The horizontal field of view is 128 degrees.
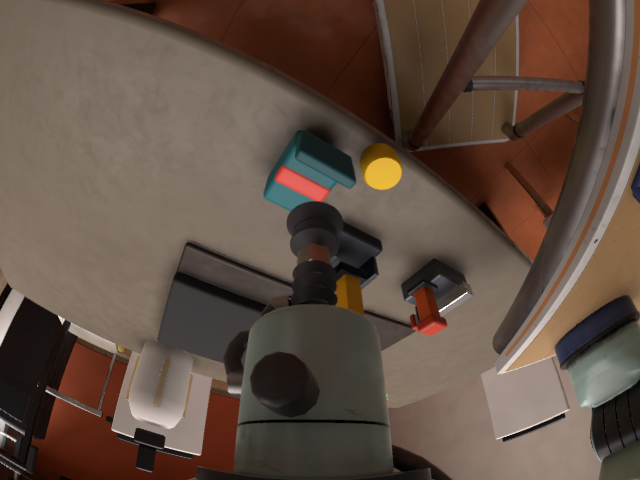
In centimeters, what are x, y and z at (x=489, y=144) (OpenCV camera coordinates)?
(77.7, -43.8, 110.0)

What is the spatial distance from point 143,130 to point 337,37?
80.9 cm

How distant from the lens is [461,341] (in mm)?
805

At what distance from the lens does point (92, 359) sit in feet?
7.568

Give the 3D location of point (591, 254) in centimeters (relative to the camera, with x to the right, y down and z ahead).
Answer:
(26.1, 1.4, 18.6)

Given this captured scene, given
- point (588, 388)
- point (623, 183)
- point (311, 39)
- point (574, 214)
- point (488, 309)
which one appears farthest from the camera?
point (311, 39)

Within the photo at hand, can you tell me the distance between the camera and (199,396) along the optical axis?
4.597 ft

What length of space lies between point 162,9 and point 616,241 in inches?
52.24

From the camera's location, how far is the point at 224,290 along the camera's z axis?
21.93 inches

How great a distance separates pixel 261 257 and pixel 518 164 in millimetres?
1341

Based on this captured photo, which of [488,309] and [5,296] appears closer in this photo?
[488,309]

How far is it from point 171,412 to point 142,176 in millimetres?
724

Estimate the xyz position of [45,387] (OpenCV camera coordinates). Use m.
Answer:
(-2.041, 1.097, 1.204)

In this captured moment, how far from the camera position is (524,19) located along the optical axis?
0.681 metres

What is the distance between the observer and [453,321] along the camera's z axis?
0.705 metres

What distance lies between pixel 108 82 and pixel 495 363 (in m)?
0.764

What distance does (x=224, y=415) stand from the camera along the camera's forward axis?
111.97 inches

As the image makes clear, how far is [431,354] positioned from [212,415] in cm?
302.8

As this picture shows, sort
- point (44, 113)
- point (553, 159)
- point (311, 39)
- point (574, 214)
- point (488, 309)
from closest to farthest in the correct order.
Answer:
point (574, 214) < point (44, 113) < point (488, 309) < point (311, 39) < point (553, 159)

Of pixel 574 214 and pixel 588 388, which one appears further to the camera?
pixel 588 388

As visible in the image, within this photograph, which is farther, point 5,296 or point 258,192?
point 5,296

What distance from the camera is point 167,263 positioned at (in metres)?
0.531

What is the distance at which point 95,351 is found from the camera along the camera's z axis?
2.386 meters
